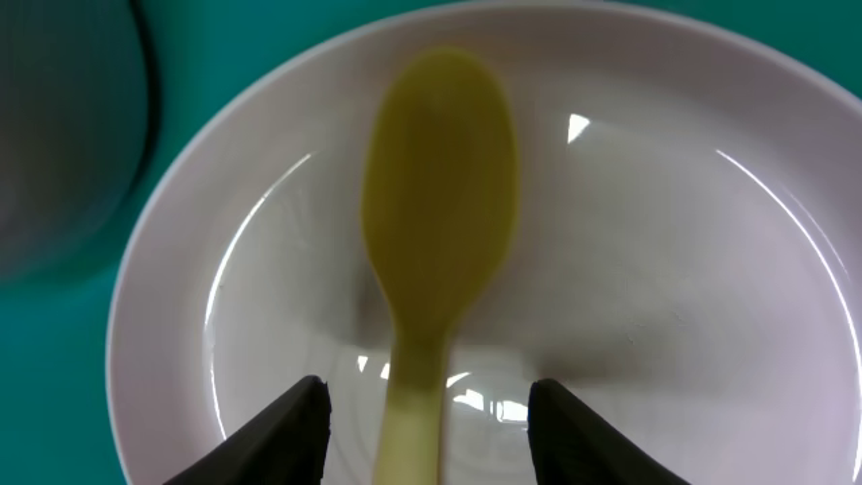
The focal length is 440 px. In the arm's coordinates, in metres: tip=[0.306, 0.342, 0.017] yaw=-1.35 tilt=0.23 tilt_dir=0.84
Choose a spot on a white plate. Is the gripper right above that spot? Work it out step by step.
White plate: pixel (671, 298)
Spot straight below the gripper: (433, 370)
Offset right in the image ≈ 0.053 m
Offset up in the image ≈ 0.021 m
Image right, in the arm's axes = (cos(yaw), sin(yaw)) = (cos(-1.35), sin(-1.35)) = (0.219, -0.976)
Image up, in the arm's axes = (-sin(yaw), cos(yaw)) = (0.976, 0.219)
Move = offset right · image right + offset up · image up = 0.053 · (0.219, -0.976) + 0.021 · (0.976, 0.219) = (0.032, -0.047) m
New position = tip + move = (0.306, 0.342) + (0.032, -0.047) = (0.338, 0.295) m
Distance to move = √(0.032² + (-0.047)²) = 0.057 m
Lined up (within 0.02 m)? 0.057 ≥ 0.02, so no
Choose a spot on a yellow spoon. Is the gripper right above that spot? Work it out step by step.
Yellow spoon: pixel (441, 173)
Spot straight below the gripper: (433, 370)
Offset right in the image ≈ 0.002 m
Offset up in the image ≈ 0.048 m
Image right, in the arm's axes = (cos(yaw), sin(yaw)) = (cos(-1.35), sin(-1.35)) = (0.219, -0.976)
Image up, in the arm's axes = (-sin(yaw), cos(yaw)) = (0.976, 0.219)
Move = offset right · image right + offset up · image up = 0.002 · (0.219, -0.976) + 0.048 · (0.976, 0.219) = (0.047, 0.009) m
New position = tip + move = (0.306, 0.342) + (0.047, 0.009) = (0.353, 0.351) m
Distance to move = √(0.047² + 0.009²) = 0.048 m
Lined up (within 0.02 m)? 0.048 ≥ 0.02, so no
